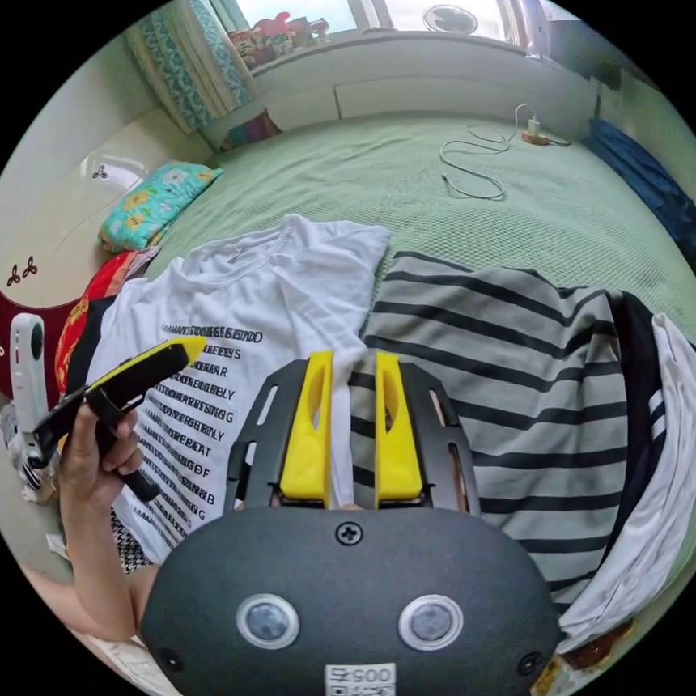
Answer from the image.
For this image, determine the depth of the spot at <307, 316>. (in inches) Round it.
9 inches
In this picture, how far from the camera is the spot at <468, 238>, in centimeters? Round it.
23 centimeters
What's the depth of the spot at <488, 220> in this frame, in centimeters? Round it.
24 centimeters
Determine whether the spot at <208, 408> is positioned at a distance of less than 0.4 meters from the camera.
Yes
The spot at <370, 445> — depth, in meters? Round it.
0.15 meters
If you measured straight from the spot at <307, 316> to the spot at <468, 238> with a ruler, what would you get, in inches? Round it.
8 inches
